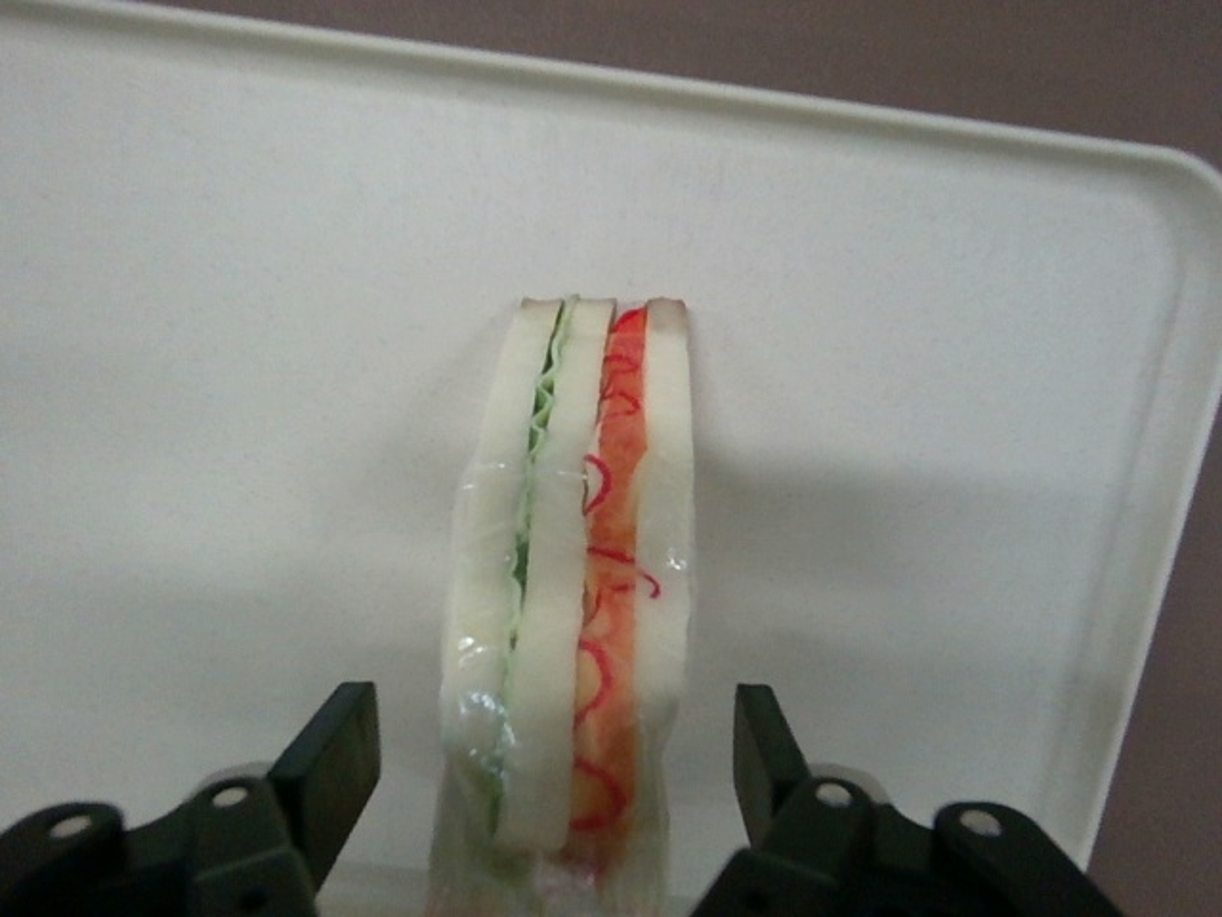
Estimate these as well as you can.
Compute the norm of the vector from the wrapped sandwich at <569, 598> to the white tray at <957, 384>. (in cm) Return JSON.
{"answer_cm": 13.7}
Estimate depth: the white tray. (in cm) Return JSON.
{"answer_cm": 21.3}
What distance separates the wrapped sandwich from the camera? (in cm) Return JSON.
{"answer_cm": 14.2}
